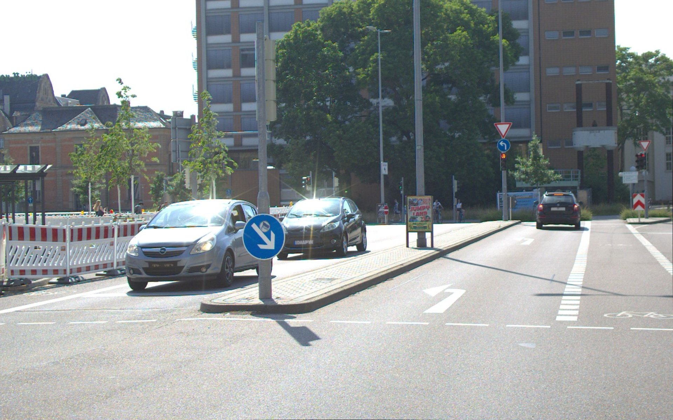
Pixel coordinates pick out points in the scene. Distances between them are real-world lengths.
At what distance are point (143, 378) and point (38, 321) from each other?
5582mm

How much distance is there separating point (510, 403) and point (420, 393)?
2.44 ft

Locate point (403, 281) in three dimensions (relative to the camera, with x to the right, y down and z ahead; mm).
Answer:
(1168, 1284, 20346)

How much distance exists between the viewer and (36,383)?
965 centimetres

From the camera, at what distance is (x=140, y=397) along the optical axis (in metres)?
9.07

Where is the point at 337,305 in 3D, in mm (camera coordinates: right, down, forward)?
(40, 1317, 15946)

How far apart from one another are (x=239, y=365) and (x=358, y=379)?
1.31m

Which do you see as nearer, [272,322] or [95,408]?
[95,408]

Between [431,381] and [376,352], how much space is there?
5.90ft

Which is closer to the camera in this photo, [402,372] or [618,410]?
[618,410]

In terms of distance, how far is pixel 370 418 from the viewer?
26.9 feet

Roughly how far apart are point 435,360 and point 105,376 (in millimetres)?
2997

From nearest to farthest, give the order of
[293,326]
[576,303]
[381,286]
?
[293,326], [576,303], [381,286]

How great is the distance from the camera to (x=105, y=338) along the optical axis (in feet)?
42.3

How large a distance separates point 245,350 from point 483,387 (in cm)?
290

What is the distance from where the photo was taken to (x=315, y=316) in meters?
14.6

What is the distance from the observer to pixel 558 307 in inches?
620

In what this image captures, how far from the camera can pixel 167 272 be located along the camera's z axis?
19.4 m

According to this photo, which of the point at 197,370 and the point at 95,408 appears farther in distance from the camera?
the point at 197,370

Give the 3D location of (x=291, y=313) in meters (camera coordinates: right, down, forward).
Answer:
(-0.54, 1.34, 15.01)

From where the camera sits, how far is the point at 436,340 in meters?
12.4

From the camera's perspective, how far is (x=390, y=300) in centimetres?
1691

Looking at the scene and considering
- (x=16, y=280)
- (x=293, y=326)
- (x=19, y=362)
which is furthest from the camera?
(x=16, y=280)
